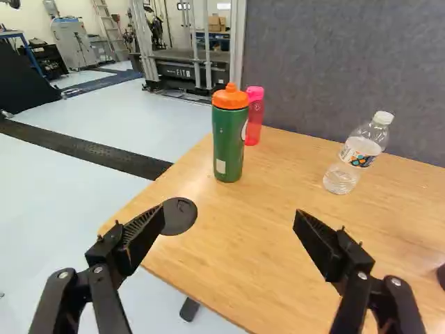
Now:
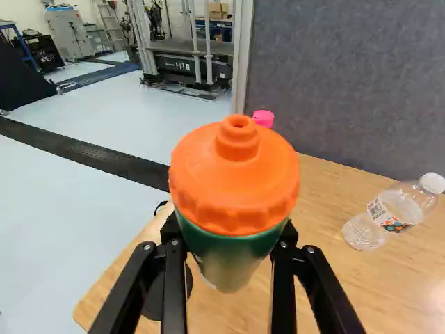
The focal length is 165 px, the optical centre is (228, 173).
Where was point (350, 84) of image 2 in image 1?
[327, 66]
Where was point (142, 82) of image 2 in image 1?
[144, 88]
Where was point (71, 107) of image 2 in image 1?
[76, 111]
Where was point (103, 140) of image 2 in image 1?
[107, 139]
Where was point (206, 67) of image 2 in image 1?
[205, 73]
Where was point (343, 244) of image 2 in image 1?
[323, 190]
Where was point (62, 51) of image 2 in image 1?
[66, 60]
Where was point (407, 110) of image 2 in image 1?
[374, 85]
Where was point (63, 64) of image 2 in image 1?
[67, 72]
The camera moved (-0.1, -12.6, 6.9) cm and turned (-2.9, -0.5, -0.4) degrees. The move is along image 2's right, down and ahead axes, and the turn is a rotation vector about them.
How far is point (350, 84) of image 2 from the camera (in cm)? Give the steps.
In image 1: (327, 66)
Lens distortion: small
Corrected for the turn = (327, 66) rotated by (2.9, 0.5, 0.4) degrees = (333, 54)
Parallax in y = 54 - 84 = -30 px
Pixels from centre = 54 - 173 = -119 px
Depth = (focal length * move down - pixels from centre * move ahead) / parallax = (165 * (-12.6) - (-119) * 6.9) / (-30) = (-2079 - (-821.1)) / (-30) = -1257.9 / (-30) = 41.9 cm
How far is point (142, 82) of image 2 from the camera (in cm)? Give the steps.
In image 1: (144, 88)
Lens distortion: small
Corrected for the turn = (144, 88) rotated by (2.9, 0.5, 0.4) degrees = (144, 77)
Parallax in y = 77 - 82 = -5 px, too small to triangulate
Depth by eye: about 301.7 cm
